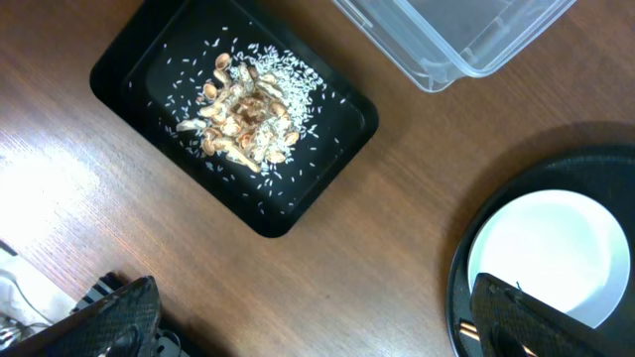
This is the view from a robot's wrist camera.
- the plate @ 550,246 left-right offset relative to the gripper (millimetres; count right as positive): 273
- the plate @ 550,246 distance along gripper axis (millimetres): 233
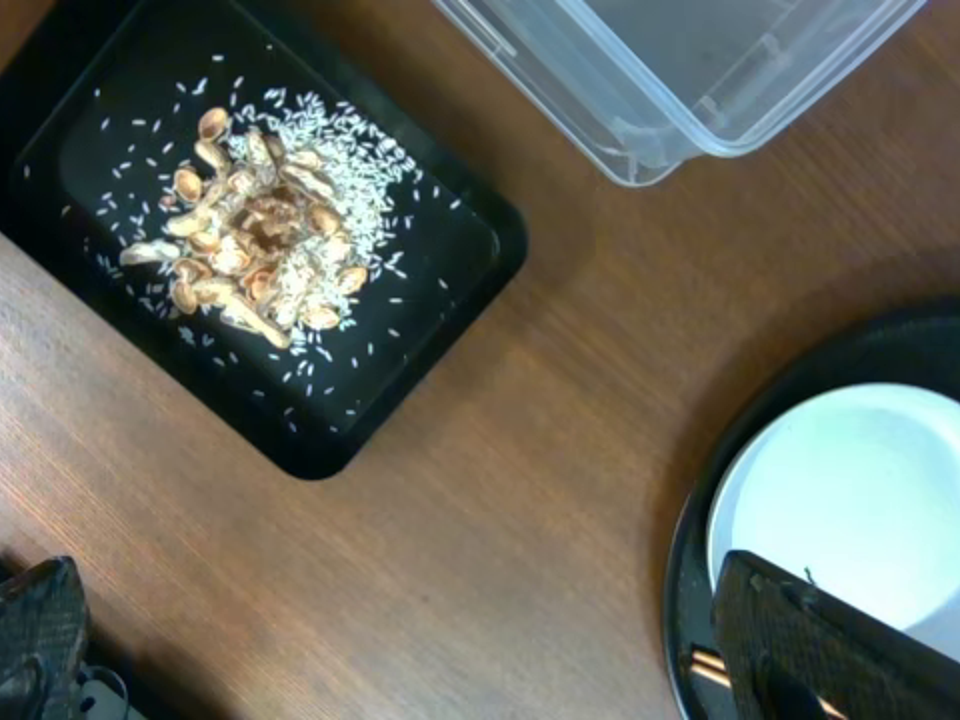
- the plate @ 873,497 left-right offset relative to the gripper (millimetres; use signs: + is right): 277
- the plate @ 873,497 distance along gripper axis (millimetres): 237
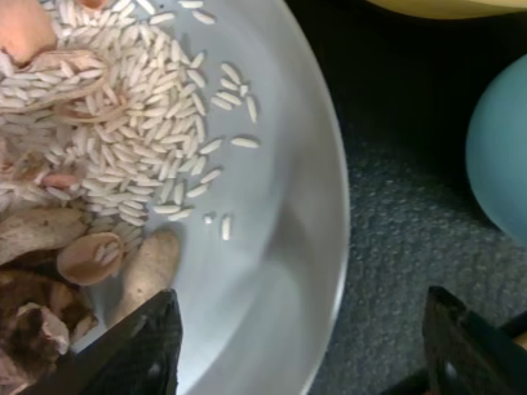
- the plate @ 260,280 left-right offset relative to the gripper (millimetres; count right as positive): -12
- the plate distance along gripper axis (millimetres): 21
